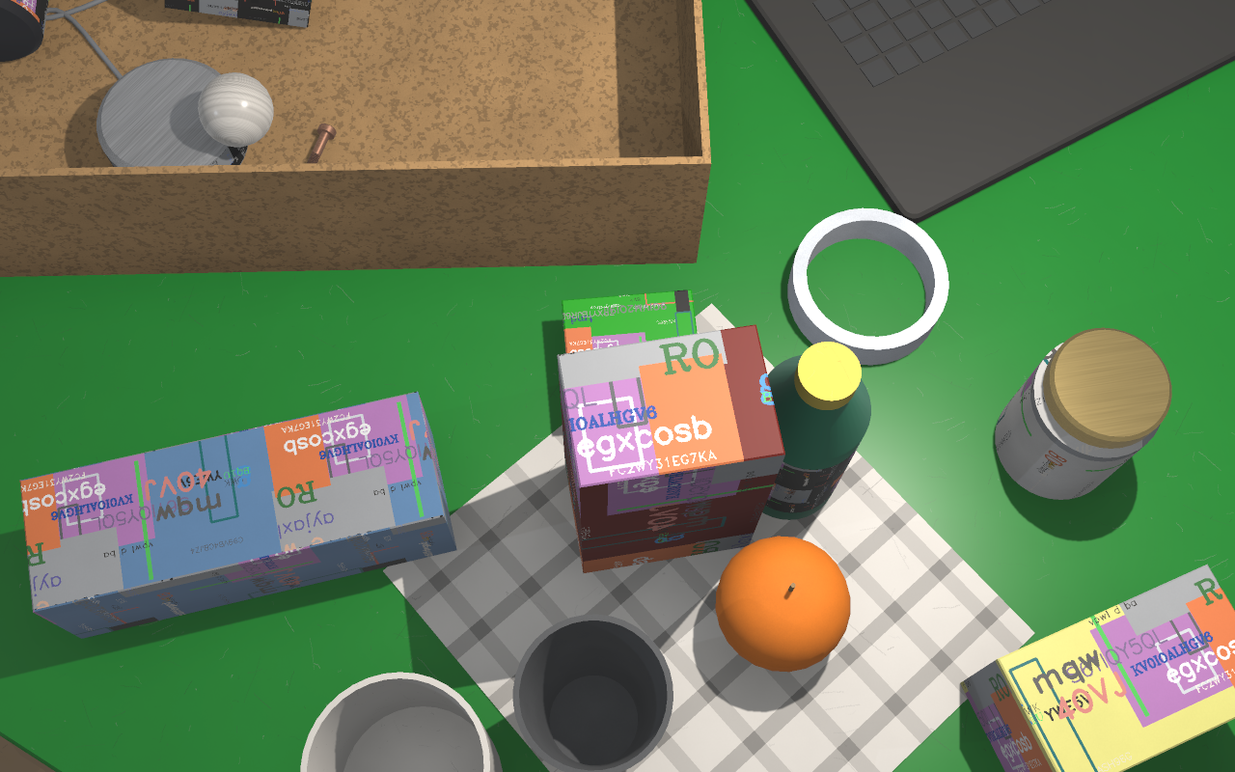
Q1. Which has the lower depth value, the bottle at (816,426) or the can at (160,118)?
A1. bottle

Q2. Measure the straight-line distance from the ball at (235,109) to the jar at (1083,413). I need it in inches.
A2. 19.5

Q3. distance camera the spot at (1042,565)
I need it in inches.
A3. 30.9

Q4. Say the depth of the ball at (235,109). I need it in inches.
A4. 31.3

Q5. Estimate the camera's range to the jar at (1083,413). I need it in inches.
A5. 27.9

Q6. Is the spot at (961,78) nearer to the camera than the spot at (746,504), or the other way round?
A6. spot at (746,504)

